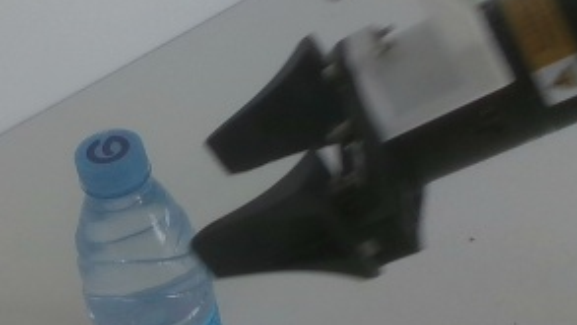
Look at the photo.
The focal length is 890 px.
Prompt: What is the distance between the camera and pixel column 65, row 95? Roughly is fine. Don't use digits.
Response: seventy-two centimetres

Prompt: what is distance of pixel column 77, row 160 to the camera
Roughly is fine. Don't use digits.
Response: thirty-nine centimetres

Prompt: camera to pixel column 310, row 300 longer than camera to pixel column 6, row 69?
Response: no

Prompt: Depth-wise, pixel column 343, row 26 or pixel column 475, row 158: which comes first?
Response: pixel column 475, row 158

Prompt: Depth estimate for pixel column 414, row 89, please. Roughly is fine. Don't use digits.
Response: thirty-four centimetres

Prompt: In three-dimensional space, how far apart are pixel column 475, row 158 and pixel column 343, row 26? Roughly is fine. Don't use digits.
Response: forty-six centimetres

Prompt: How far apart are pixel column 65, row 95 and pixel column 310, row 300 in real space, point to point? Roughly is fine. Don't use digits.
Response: thirty-one centimetres

